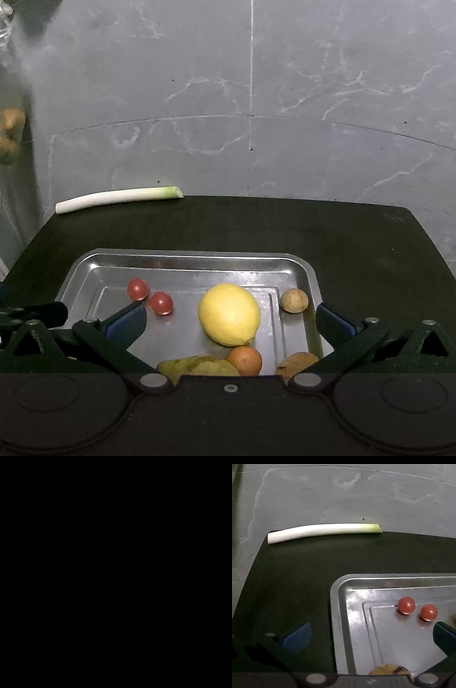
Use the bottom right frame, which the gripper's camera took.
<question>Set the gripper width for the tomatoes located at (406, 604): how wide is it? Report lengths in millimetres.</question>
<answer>24 millimetres.</answer>
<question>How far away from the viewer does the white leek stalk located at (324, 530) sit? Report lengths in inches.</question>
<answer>14.5 inches.</answer>
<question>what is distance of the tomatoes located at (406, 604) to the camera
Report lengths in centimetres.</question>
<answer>25.4 centimetres.</answer>
